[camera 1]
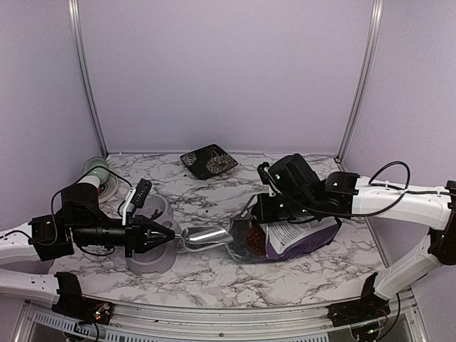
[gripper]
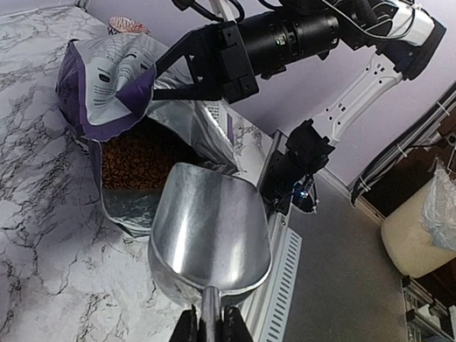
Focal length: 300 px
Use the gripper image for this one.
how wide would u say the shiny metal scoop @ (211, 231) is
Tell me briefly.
Just about 6.0 cm.

